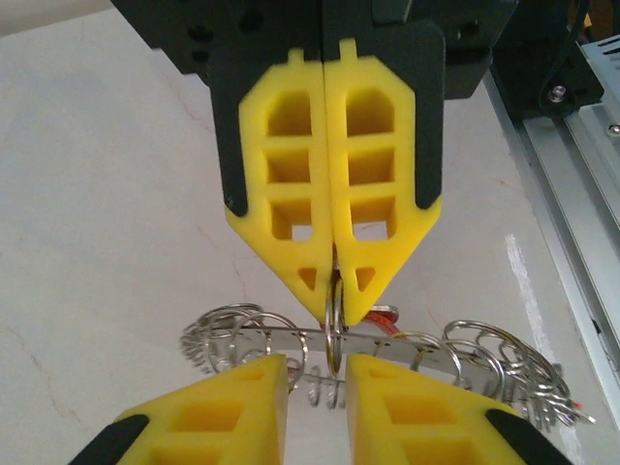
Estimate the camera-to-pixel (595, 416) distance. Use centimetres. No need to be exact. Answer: 21cm
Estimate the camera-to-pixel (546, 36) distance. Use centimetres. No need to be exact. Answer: 32cm
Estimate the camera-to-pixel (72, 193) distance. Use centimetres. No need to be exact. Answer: 39cm
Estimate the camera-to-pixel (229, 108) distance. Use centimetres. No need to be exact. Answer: 9cm
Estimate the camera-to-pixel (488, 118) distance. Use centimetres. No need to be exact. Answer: 32cm
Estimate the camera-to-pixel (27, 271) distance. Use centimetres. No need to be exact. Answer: 35cm
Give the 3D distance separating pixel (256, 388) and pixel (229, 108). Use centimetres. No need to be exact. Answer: 6cm
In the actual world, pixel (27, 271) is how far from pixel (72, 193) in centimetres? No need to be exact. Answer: 9cm
